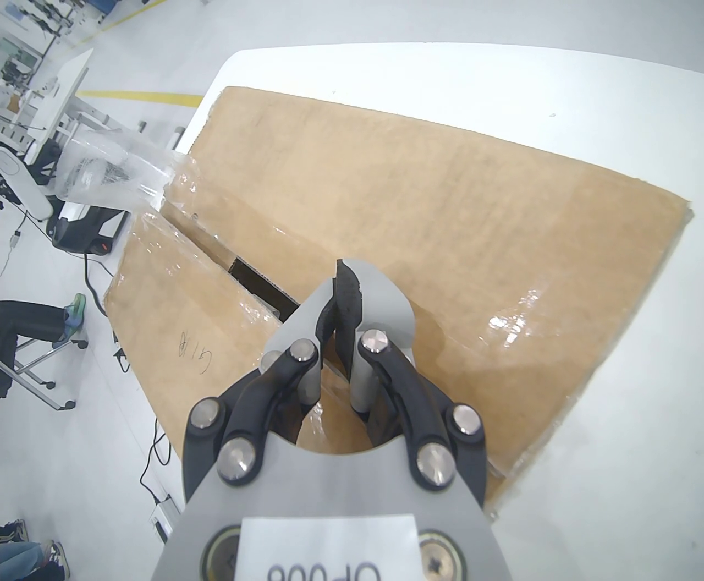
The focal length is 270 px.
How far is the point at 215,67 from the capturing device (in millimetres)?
1712

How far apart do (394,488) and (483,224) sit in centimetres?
9.6

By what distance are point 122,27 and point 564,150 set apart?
5055 mm

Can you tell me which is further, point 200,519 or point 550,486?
point 550,486

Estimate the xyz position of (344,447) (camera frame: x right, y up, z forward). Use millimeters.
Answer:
(0, -72, 112)

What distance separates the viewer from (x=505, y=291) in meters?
0.10

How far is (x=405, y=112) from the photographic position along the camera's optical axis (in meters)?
0.32

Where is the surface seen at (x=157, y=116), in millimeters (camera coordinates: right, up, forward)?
(-1405, 1237, 1897)

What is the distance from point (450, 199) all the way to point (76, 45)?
609.2 centimetres

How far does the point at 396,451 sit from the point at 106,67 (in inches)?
181.20

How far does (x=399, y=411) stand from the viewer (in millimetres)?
69

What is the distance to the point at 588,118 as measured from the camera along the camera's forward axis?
0.23 metres

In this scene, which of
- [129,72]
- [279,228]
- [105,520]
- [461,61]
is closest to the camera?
[279,228]

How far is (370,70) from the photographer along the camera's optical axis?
1.202 ft

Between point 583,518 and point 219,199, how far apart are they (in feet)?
1.20

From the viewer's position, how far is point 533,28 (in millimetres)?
887

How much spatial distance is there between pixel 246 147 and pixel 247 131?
14 millimetres

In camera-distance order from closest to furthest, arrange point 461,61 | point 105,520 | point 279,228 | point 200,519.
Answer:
1. point 200,519
2. point 279,228
3. point 461,61
4. point 105,520

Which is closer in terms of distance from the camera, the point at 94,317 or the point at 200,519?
the point at 200,519

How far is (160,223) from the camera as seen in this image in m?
0.21

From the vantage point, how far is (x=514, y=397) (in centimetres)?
9.0

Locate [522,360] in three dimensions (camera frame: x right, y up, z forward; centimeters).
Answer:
(6.3, -2.9, 9.0)

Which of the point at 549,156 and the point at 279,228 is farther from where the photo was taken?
the point at 279,228
